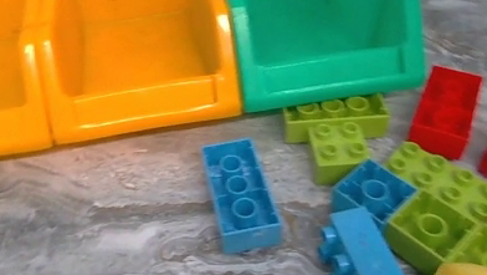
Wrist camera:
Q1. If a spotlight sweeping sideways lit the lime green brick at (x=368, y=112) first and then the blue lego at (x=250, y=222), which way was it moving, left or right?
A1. Left.

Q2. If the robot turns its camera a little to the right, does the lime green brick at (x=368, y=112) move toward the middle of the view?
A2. Yes.

